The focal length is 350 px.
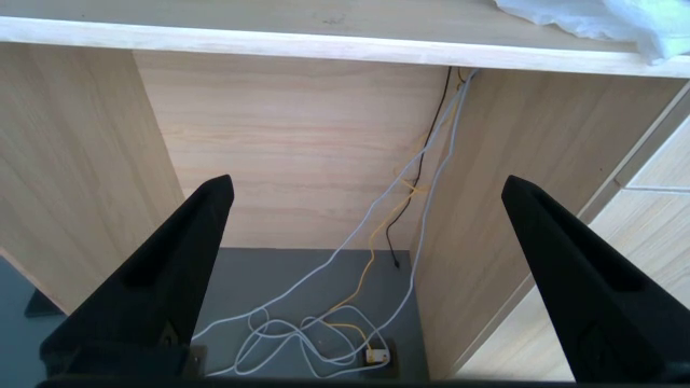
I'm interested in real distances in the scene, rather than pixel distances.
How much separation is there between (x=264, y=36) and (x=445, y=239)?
2.567 ft

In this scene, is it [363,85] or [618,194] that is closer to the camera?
[618,194]

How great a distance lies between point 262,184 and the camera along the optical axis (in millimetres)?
1065

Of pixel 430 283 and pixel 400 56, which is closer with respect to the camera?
pixel 400 56

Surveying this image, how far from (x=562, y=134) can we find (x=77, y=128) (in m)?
0.78

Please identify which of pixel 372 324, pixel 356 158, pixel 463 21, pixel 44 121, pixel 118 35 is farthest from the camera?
pixel 372 324

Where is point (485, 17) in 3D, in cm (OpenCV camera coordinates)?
(12.1, -16.0, 31.3)

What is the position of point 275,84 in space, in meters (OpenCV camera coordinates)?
(-0.167, -0.272, 0.837)

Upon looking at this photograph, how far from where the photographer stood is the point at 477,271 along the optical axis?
29.69 inches

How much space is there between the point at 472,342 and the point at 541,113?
0.49m

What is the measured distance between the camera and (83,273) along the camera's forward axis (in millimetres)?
648

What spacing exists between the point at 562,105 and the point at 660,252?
233 mm

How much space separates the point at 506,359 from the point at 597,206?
1.602 feet

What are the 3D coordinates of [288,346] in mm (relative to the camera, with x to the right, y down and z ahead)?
(-176, 438, 1080)

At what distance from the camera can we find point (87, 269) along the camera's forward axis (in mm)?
657

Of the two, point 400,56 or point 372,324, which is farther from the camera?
point 372,324

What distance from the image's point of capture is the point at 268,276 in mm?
1221

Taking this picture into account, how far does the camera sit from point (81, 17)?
0.815ft

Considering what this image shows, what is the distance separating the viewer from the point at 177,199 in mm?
1028

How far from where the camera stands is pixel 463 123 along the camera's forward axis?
828 millimetres

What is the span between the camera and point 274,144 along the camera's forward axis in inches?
37.76

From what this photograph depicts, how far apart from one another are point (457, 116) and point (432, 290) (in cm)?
49.1

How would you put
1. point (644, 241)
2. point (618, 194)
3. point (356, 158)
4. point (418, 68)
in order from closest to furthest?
point (618, 194), point (644, 241), point (418, 68), point (356, 158)
